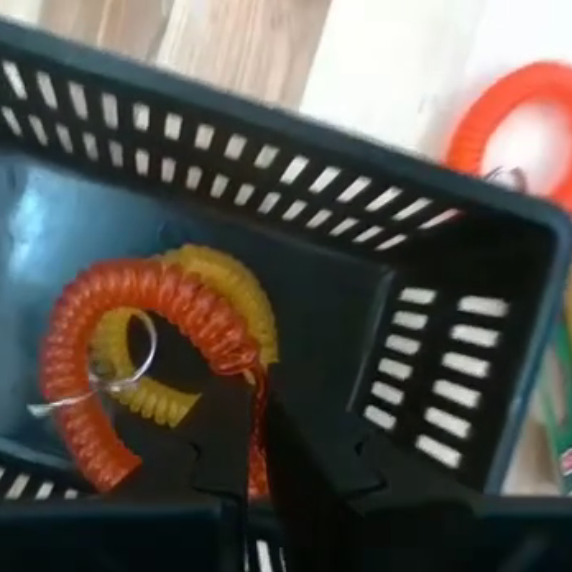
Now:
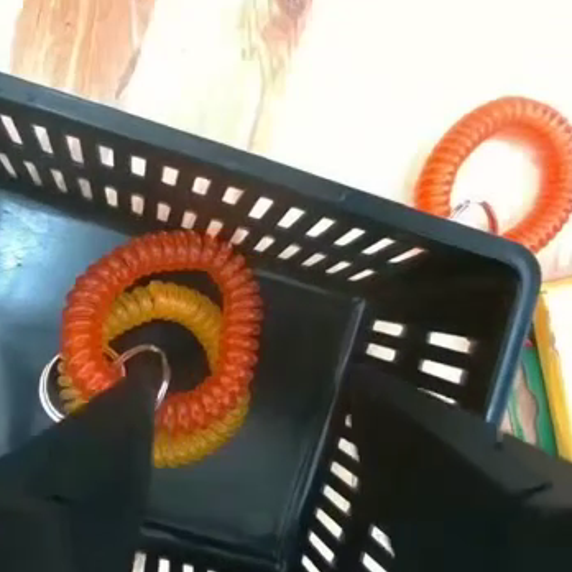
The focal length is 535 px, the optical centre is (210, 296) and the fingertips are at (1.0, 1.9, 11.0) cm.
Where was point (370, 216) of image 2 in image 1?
[405, 176]
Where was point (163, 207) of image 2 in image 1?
[194, 173]
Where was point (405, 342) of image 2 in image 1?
[435, 310]
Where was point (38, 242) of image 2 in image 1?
[66, 208]
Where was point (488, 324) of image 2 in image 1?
[524, 286]
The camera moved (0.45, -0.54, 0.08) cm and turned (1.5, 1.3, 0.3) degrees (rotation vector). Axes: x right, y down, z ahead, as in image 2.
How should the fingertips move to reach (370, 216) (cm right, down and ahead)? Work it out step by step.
Same point in image 1: (405, 176)
Lens distortion: small
Without the rotation = (405, 176) rotated by (-1.5, -1.3, -0.3) degrees = (390, 191)
Shift in y = 191 - 216 = -25 px
Pixels from centre = 191 - 296 = -105 px
Depth = (focal length · move down - pixels from centre · move ahead) / shift = (535 · (-0.54) - (-105) · 0.08) / (-25) = (-288.9 - (-8.4)) / (-25) = -280.5 / (-25) = 11.2 cm
Right of the camera = (x - centre x) · depth / focal length = (370 - 210) · 11.2 / 535 = 3.3 cm
Down from the camera = (y - centre y) · depth / focal length = (216 - 296) · 11.2 / 535 = -1.7 cm
From the fingertips = (right, down, depth) - fingertips = (3.3, -1.7, 11.2) - (1.0, 1.9, 11.0) = (2.3, -3.6, 0.2) cm
Between the fingers? no
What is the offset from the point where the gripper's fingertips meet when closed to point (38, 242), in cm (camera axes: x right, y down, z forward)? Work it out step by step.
Same point in image 1: (66, 208)
Lens distortion: small
Without the rotation = (66, 208) rotated by (-1.5, -1.3, -0.3) degrees = (53, 223)
Shift in y = 223 - 242 = -19 px
Pixels from centre = 223 - 296 = -73 px
Depth = (focal length · move down - pixels from centre · move ahead) / shift = (535 · (-0.54) - (-73) · 0.08) / (-19) = (-288.9 - (-5.84)) / (-19) = -283.06 / (-19) = 14.9 cm
Right of the camera = (x - centre x) · depth / focal length = (38 - 210) · 14.9 / 535 = -4.8 cm
Down from the camera = (y - centre y) · depth / focal length = (242 - 296) · 14.9 / 535 = -1.5 cm
From the fingertips = (right, down, depth) - fingertips = (-4.8, -1.5, 14.9) - (1.0, 1.9, 11.0) = (-5.8, -3.4, 3.9) cm
Between the fingers? no
